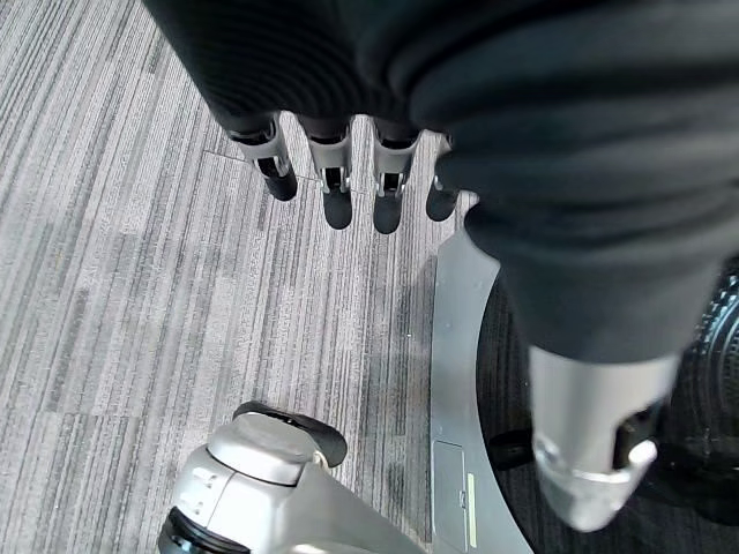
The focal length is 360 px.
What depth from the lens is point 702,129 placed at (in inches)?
1.80

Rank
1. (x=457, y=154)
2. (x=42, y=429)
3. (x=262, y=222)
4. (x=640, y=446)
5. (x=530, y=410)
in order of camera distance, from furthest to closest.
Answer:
(x=262, y=222) > (x=42, y=429) > (x=530, y=410) > (x=640, y=446) > (x=457, y=154)

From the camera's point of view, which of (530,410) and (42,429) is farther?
(42,429)

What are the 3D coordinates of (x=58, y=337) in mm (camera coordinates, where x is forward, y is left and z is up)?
(490, 431, -51)

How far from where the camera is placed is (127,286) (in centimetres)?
52.9

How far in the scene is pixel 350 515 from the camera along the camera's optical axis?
0.826 ft

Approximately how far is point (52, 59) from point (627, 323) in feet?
2.773

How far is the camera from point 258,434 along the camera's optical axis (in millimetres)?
288

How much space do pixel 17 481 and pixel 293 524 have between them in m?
0.450

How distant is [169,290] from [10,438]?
0.258 metres

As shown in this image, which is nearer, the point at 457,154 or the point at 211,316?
the point at 457,154

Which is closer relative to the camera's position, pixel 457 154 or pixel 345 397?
pixel 457 154

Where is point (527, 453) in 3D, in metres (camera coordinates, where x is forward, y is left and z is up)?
(0.384, -0.159, -0.162)

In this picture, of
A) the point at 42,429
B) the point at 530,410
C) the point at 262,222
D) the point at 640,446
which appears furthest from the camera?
the point at 262,222

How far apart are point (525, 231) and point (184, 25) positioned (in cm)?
7.9

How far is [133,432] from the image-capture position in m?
0.493

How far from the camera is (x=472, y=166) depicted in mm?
64

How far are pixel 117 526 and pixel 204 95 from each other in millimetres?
583

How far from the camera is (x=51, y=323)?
490mm

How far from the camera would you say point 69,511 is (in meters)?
0.453

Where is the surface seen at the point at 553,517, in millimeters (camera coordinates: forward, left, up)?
(345, -168, -207)

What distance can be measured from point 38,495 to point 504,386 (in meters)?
0.591

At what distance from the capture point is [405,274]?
67.8 centimetres
